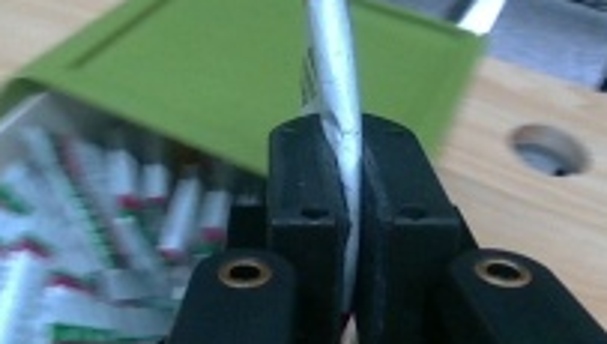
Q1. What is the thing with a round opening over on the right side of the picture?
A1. A light wooden surface

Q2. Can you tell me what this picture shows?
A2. A black gripper holds a thin, pale item above a wooden surface, next to an open container of small white, red and green packets with a green lid.

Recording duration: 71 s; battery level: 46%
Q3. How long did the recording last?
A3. The recording lasted 71 seconds.

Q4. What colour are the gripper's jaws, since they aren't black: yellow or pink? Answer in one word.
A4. Black

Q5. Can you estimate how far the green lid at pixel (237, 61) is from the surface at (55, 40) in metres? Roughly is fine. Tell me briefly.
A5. ~0.27m

